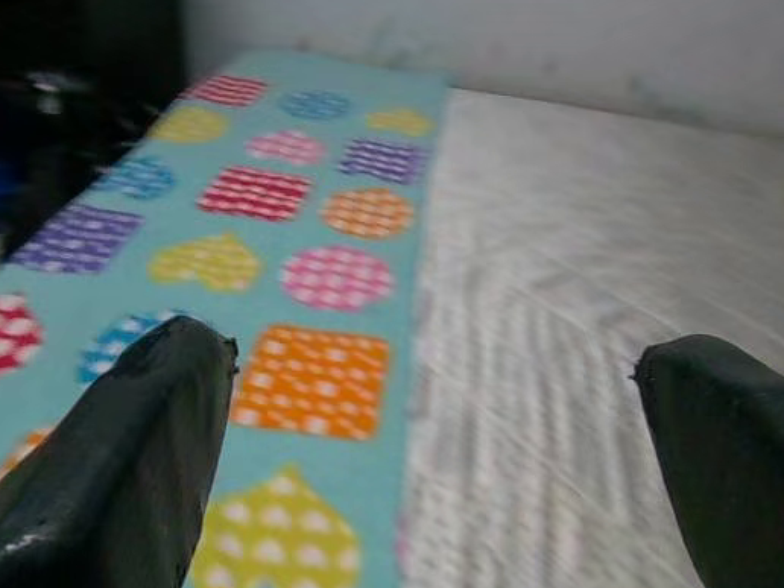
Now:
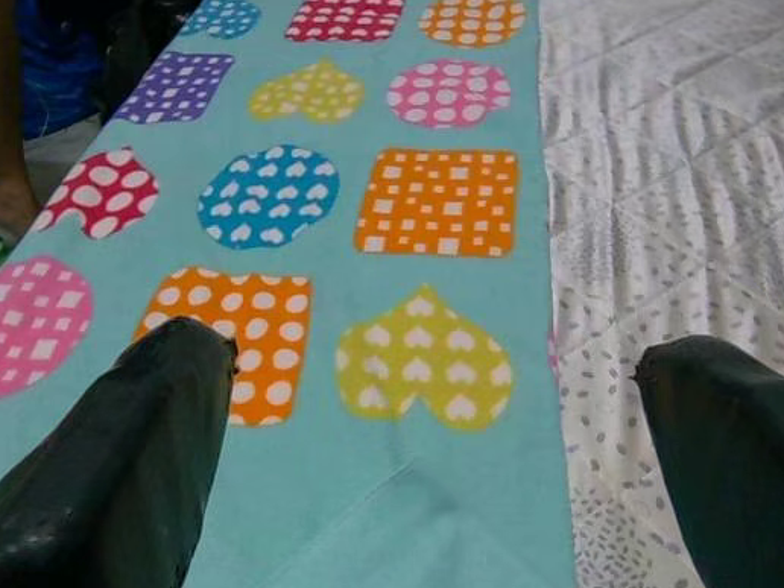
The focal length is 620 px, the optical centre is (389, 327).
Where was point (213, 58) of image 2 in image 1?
[123, 216]
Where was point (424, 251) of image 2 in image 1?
[294, 428]
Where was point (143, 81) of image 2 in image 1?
[47, 228]
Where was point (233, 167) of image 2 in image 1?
[120, 325]
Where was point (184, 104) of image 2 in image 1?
[86, 257]
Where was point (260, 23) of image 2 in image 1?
[175, 190]
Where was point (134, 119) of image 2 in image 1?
[30, 265]
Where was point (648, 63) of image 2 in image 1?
[510, 271]
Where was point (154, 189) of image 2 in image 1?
[35, 338]
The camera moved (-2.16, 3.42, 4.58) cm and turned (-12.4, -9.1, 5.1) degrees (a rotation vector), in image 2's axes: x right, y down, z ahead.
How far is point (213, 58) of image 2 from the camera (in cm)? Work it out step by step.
Same point in image 1: (123, 216)
Lens distortion: small
Corrected for the turn = (123, 216) rotated by (12.4, 9.1, -5.1) degrees = (207, 101)
Parallax in y = 101 - 58 = 43 px
Pixels from centre = 101 - 327 = -226 px
Depth = (focal length * move down - pixels from centre * move ahead) / parallax = (620 * 3.42 - (-226) * 4.58) / 43 = (2120.4 - (-1035.08)) / 43 = 3155.48 / 43 = 73.4 cm
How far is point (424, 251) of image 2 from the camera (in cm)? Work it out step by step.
Same point in image 1: (294, 428)
Lens distortion: small
Corrected for the turn = (294, 428) rotated by (12.4, 9.1, -5.1) degrees = (397, 296)
Parallax in y = 296 - 251 = 45 px
Pixels from centre = 296 - 327 = -31 px
Depth = (focal length * move down - pixels from centre * move ahead) / parallax = (620 * 3.42 - (-31) * 4.58) / 45 = (2120.4 - (-141.98)) / 45 = 2262.38 / 45 = 50.3 cm
